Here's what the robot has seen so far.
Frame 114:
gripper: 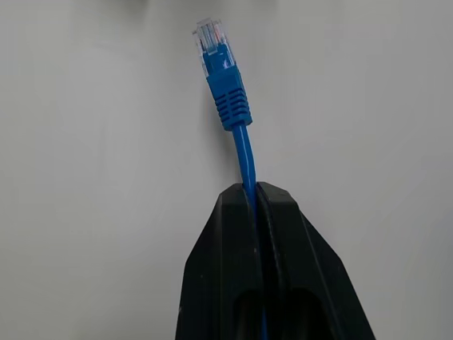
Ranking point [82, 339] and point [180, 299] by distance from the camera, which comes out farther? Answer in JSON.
{"value": "point [82, 339]"}
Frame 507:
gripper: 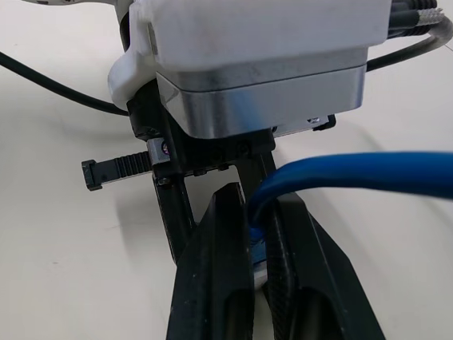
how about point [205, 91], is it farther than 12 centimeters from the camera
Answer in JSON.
{"value": false}
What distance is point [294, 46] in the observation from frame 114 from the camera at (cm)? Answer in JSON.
{"value_cm": 17.6}
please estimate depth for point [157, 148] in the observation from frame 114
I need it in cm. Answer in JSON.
{"value_cm": 14.2}
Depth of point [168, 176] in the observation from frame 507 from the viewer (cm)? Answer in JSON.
{"value_cm": 11.6}
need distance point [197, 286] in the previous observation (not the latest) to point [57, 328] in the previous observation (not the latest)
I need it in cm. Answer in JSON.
{"value_cm": 8.6}
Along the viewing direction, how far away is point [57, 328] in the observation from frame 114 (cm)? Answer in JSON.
{"value_cm": 11.7}
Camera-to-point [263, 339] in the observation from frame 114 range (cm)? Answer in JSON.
{"value_cm": 6.9}
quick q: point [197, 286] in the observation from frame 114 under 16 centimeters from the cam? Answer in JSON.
{"value": true}
